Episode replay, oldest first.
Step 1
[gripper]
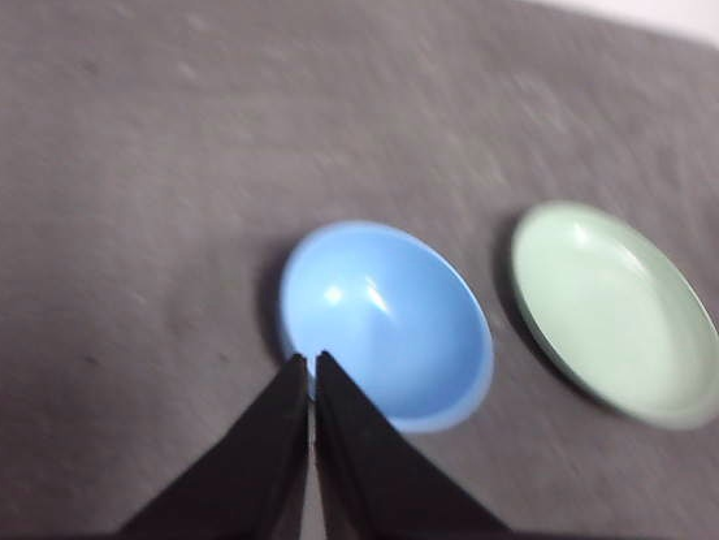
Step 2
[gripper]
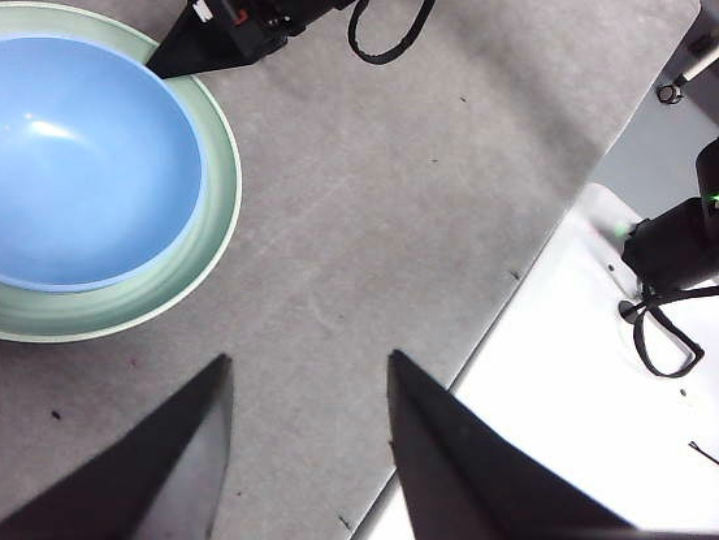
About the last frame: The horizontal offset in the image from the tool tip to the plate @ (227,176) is 5.1 centimetres left.
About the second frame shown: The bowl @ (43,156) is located 27.0 centimetres from the end effector's fingertips.
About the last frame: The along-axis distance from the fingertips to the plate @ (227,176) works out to 23.5 centimetres.
